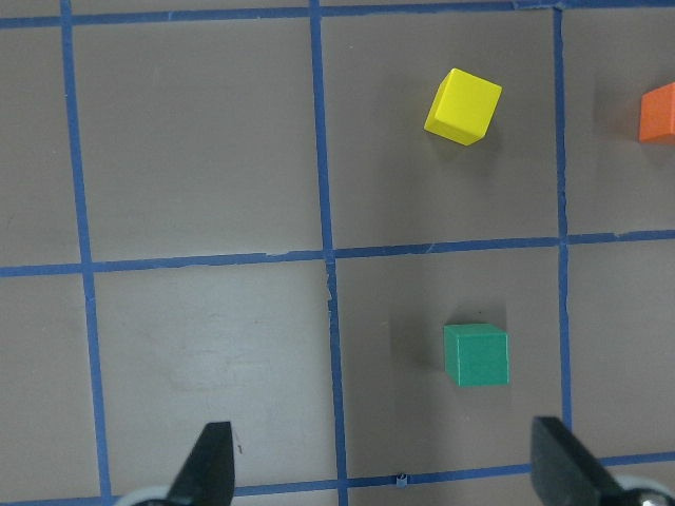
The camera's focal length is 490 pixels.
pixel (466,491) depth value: 0.514 metres
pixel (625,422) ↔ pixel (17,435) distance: 0.628 metres
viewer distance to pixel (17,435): 0.489 metres
